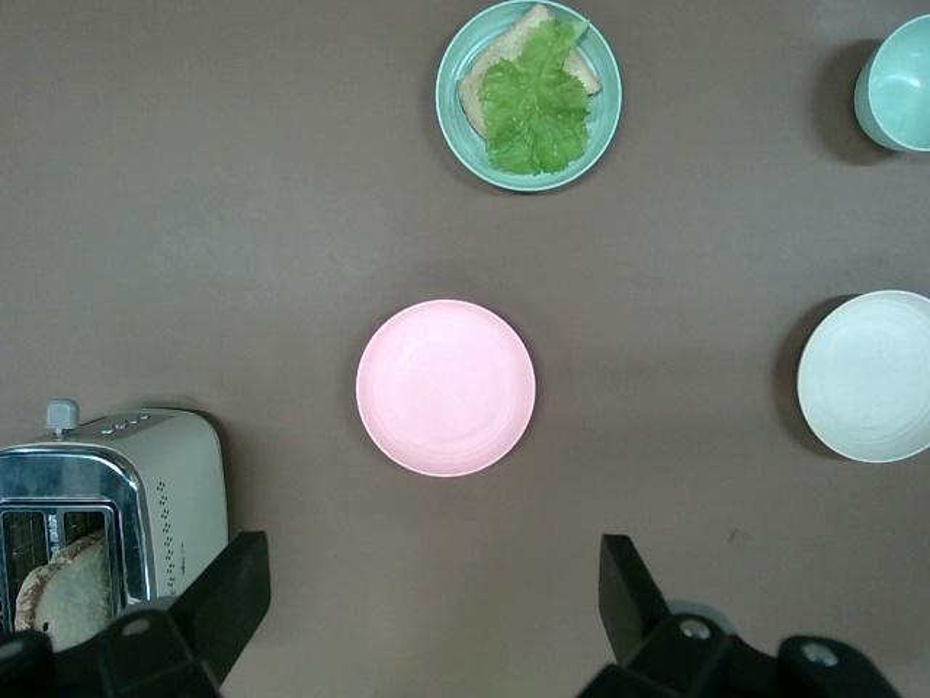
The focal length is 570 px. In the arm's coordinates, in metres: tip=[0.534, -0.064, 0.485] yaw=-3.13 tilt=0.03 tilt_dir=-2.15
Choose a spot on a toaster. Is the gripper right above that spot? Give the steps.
Toaster: at (134, 476)
Spot straight below the gripper: (455, 381)
Offset right in the picture ≈ -0.280 m
Offset up in the picture ≈ -0.058 m
Picture right, in the arm's axes = (cos(yaw), sin(yaw)) = (cos(-3.13), sin(-3.13)) = (-1.000, -0.012)
Picture up, in the arm's axes = (-sin(yaw), cos(yaw)) = (0.012, -1.000)
Move = offset right × picture right + offset up × picture up = -0.280 × (-1.000, -0.012) + (-0.058) × (0.012, -1.000) = (0.279, 0.061) m
Target = tip + move = (0.534, -0.064) + (0.279, 0.061) = (0.813, -0.003) m
Length of the move = √(0.279² + 0.061²) = 0.286 m
Lined up (within 0.02 m)? 0.286 ≥ 0.02, so no
